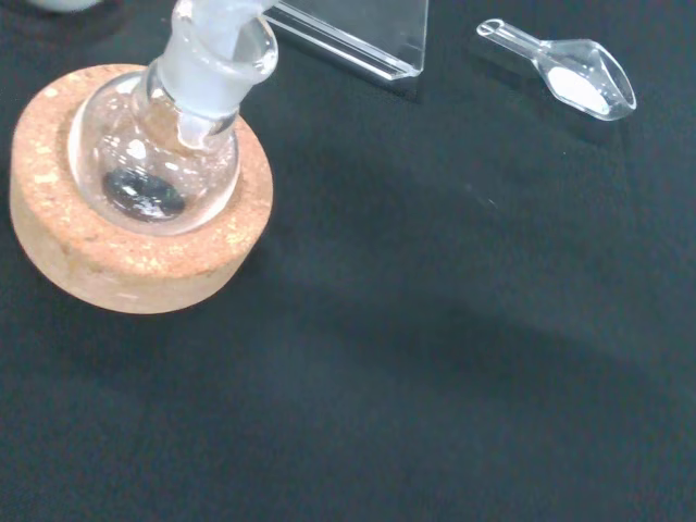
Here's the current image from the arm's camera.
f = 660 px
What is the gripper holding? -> Nothing that can be seen
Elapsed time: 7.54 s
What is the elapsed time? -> 7.54 s
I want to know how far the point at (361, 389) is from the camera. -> 24.0 cm.
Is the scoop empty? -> The scoop has something white in it.
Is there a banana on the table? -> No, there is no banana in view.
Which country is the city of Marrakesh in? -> Morocco
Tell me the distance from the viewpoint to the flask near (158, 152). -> 19.0 cm.
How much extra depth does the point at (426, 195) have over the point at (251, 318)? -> 6.8 cm.
